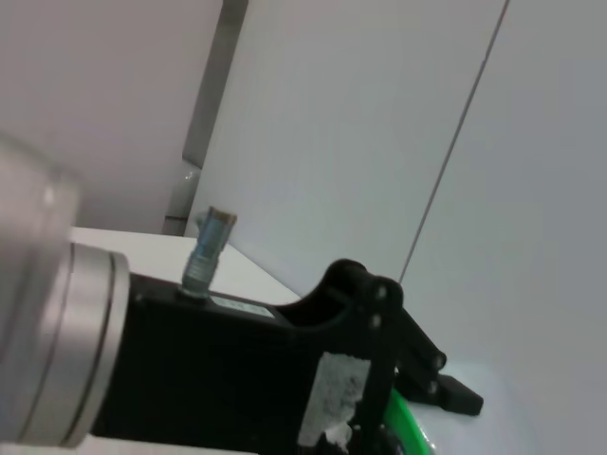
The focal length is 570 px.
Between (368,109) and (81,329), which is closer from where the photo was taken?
(81,329)

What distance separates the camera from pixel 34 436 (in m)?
0.143

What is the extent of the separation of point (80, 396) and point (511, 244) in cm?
44.3

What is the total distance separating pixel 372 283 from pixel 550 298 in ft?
1.162

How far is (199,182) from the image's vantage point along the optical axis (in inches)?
38.02

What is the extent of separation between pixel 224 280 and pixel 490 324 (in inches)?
12.85

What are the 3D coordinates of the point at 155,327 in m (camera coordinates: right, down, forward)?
(-0.042, 0.027, 0.156)

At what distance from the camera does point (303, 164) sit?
74.5cm

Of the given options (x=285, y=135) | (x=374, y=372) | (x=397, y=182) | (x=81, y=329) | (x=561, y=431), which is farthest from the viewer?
(x=285, y=135)

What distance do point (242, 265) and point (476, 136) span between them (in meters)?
0.370

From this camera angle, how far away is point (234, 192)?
876 mm

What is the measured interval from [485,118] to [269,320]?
42.7 cm

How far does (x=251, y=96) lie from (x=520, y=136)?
0.454 meters

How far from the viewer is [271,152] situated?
80.6 cm

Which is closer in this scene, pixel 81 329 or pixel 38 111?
pixel 81 329

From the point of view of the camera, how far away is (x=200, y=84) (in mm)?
890

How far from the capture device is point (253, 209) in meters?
0.832

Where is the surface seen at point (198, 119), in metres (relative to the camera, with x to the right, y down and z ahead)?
(-0.177, -0.173, 0.915)

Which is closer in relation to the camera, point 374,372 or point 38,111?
point 374,372

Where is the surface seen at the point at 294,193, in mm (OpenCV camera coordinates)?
(-21, -46, 758)

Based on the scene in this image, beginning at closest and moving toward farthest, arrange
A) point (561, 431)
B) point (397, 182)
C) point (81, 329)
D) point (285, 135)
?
point (81, 329), point (561, 431), point (397, 182), point (285, 135)

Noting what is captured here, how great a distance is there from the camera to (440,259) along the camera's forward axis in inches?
22.56

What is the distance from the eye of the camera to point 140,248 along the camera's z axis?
2.355 ft
